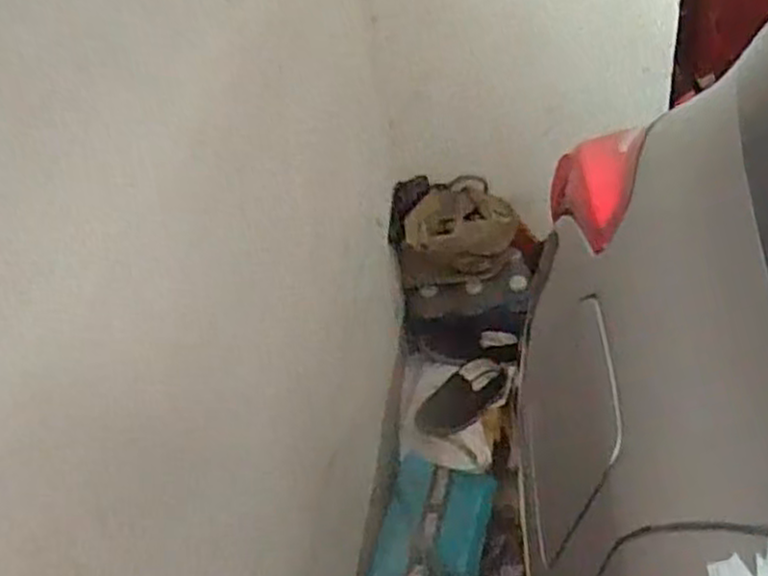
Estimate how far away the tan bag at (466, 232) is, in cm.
168.8
